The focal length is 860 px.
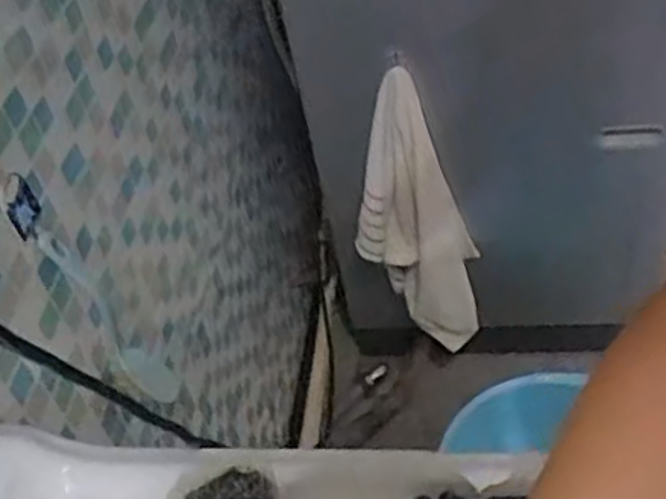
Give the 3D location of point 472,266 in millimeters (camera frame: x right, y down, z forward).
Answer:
(230, 27, 1382)

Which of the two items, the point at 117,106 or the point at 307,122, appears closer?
the point at 117,106

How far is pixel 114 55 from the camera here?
88.7cm

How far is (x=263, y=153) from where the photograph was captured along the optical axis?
140.8 centimetres

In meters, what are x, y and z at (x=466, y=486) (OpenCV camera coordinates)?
(0.091, 0.159, 0.576)

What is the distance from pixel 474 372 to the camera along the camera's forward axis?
1.622 m

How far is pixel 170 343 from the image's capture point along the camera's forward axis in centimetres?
98.8

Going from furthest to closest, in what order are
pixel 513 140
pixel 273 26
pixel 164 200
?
pixel 273 26 > pixel 513 140 > pixel 164 200

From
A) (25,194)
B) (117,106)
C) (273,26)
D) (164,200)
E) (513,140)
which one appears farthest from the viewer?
(273,26)

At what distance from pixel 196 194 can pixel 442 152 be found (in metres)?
0.345

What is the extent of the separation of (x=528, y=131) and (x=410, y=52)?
0.718 feet

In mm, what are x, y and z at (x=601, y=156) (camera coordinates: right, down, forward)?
(412, -142, 1275)

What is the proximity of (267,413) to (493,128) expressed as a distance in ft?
1.817

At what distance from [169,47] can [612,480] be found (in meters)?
0.819

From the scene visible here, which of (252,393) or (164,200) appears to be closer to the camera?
(164,200)

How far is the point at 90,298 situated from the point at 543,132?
0.695 metres

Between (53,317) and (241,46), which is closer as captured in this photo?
(53,317)

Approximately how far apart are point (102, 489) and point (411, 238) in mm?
742

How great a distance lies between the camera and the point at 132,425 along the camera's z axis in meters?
0.887

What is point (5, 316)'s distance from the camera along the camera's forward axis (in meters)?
0.678

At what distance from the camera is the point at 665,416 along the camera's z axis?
35.1cm

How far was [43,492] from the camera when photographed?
0.616 meters

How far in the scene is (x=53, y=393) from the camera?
0.723 metres
